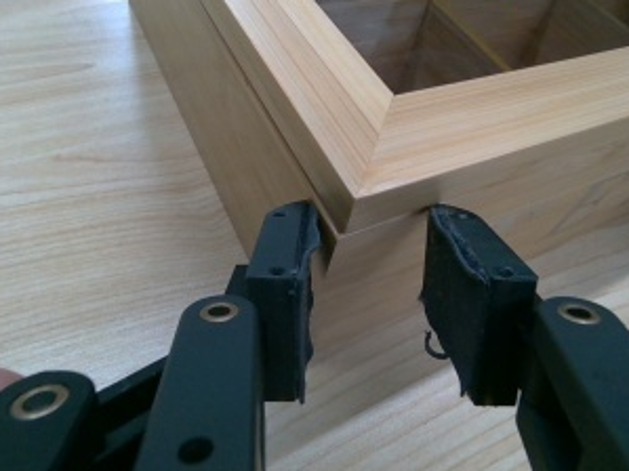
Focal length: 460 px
(1) Is it the case that point <421, 236> is closer to the camera than point <74, 255>?
Solution: Yep.
(2) Is it the case that point <320, 158> is closer to the camera than point <146, 240>?
Solution: Yep.
(3) Is it the case that point <131, 15> is closer to the camera than point <257, 3>?
Solution: Nope.
(4) What distance separates point <36, 345> from the camera? Measure in millimeters.
Solution: Approximately 146 millimetres.
(5) How far does point <421, 236> sit from point <36, 345>? Measure in millimeters.
Solution: Approximately 125 millimetres.
(6) Could you tell me how far apart point <74, 255> and point <131, 15> really are? Measure in millimeters.
Solution: Approximately 154 millimetres.
